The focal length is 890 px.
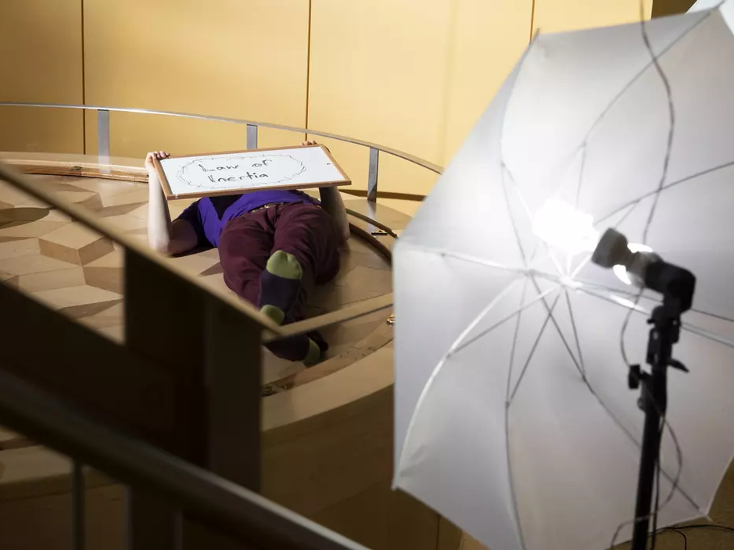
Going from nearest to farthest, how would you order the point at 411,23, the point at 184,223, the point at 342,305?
the point at 342,305 → the point at 184,223 → the point at 411,23

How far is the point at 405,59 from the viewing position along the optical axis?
593 centimetres

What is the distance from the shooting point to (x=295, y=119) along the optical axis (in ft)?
20.1

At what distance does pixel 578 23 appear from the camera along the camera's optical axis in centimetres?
565

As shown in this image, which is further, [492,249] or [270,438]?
[270,438]

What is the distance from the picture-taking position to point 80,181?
4958 mm

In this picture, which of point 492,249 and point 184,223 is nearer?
point 492,249

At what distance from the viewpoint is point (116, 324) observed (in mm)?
3015

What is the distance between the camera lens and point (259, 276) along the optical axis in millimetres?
3241

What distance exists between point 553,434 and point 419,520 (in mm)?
1475

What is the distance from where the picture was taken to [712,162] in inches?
47.1

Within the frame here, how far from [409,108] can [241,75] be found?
1.18 metres

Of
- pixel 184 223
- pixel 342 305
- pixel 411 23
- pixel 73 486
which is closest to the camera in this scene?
pixel 73 486

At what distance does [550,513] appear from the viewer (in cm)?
131

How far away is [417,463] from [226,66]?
518 centimetres

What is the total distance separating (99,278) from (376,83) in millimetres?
3006

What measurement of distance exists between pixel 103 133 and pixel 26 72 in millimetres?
1440

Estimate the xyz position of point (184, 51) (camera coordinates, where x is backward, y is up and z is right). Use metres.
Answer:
(-6.05, 1.53, -1.24)

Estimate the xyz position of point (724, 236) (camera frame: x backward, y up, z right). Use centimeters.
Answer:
(-121, 5, 48)

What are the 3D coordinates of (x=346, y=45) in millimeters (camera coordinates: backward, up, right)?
(-5956, 1534, -136)

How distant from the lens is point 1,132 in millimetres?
6144

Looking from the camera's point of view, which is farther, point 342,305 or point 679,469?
point 342,305

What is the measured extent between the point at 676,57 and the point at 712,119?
0.32 ft
